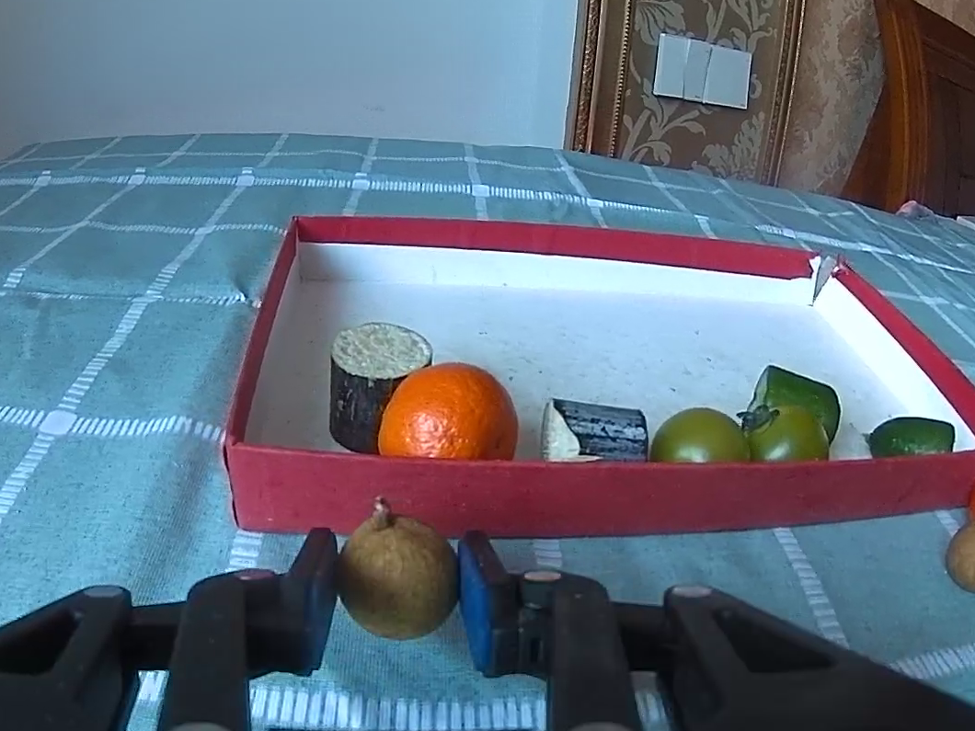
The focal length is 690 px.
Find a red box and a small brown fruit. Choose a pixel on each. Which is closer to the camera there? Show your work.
Red box: at (663, 325), depth ≈ 32.2 cm
Small brown fruit: at (398, 569), depth ≈ 13.1 cm
Depths: 13.1 < 32.2
Answer: small brown fruit
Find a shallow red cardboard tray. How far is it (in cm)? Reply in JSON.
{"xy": [285, 486], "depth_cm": 18.3}
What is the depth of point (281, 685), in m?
0.151
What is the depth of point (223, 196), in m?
0.464
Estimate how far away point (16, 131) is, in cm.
72.9
